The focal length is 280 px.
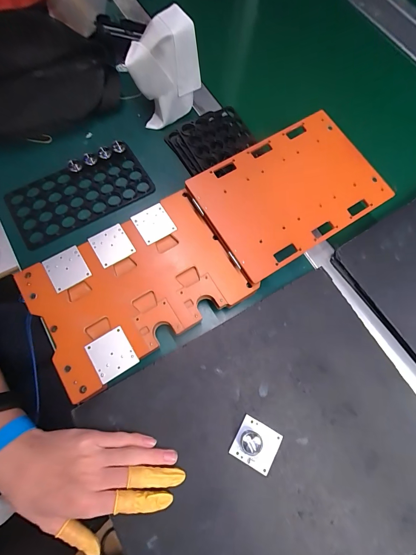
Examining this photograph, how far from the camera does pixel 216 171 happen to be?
365 mm

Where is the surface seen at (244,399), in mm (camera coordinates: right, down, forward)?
(44, 144, 329)

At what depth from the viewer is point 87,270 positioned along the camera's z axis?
339 mm

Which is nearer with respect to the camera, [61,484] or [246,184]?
[61,484]

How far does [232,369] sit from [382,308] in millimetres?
214

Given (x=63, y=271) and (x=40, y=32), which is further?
(x=40, y=32)

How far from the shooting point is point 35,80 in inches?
16.80

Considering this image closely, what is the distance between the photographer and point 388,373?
0.345m

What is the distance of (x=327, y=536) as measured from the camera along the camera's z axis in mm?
289

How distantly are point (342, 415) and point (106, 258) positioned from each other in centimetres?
33.7

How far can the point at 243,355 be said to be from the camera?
1.133 ft

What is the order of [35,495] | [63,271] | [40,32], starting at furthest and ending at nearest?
[40,32]
[63,271]
[35,495]

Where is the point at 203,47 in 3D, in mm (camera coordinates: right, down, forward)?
(-13, -665, 805)

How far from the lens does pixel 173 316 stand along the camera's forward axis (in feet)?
1.082

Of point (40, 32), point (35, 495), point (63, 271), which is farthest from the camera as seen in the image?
point (40, 32)

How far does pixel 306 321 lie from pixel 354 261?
0.111m

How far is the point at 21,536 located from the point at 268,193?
3.374 feet

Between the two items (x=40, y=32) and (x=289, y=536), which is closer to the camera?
(x=289, y=536)

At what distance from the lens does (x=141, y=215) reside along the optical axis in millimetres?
366

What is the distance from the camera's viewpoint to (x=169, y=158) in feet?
1.464

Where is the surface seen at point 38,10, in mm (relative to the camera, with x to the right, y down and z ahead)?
(-278, -440, 458)

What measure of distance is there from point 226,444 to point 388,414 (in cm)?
19.3

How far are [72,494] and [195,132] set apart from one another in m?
0.474
